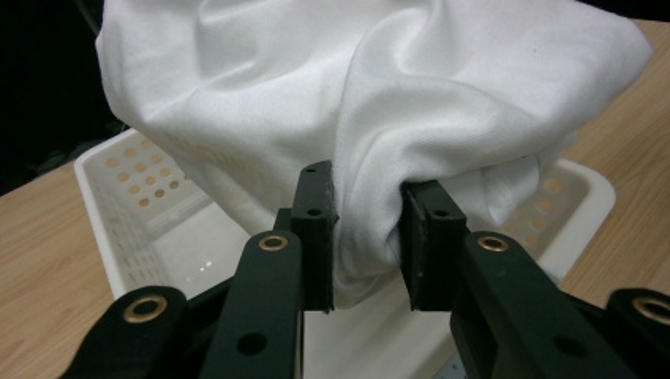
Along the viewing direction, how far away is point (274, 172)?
roughly 0.116 metres
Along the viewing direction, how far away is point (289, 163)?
roughly 0.112 metres
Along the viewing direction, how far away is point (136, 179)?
roughly 0.295 metres
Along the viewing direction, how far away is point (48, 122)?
roughly 1.582 metres
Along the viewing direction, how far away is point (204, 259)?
roughly 0.274 metres
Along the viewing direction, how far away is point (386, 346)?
roughly 0.206 metres
